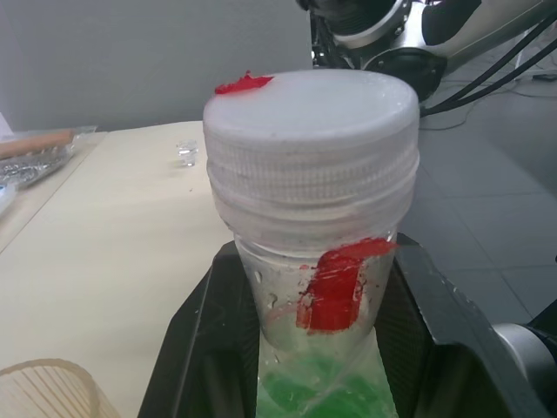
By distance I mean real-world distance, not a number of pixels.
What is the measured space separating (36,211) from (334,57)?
38.2cm

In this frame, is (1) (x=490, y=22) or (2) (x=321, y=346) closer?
(2) (x=321, y=346)

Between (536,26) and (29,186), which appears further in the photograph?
(29,186)

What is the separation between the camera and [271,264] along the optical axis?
6.0 centimetres

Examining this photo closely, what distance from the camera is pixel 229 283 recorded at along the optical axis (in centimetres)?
6.4

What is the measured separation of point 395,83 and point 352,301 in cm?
4.2

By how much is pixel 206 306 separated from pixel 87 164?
1.745 feet

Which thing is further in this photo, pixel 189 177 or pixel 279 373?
pixel 189 177

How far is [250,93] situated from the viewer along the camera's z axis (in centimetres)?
6.4

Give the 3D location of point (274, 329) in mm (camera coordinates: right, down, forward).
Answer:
(-1, 25, 70)

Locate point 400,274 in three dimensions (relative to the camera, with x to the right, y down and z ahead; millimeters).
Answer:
(23, 12, 64)

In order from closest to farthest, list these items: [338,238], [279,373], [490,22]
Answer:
[338,238] → [279,373] → [490,22]

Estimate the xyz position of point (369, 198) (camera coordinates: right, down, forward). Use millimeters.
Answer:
(14, -2, 54)

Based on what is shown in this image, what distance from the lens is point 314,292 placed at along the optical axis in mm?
61

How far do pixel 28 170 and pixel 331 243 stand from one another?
0.523m

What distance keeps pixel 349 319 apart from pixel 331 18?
24.7 centimetres

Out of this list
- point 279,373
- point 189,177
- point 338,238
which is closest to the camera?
point 338,238

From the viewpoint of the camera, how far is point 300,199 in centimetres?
5.2

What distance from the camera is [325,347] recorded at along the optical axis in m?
0.070

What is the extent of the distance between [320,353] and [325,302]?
0.017m

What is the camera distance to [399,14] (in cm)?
24.1

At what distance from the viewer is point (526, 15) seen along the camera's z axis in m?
0.225

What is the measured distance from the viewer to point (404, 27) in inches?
9.89
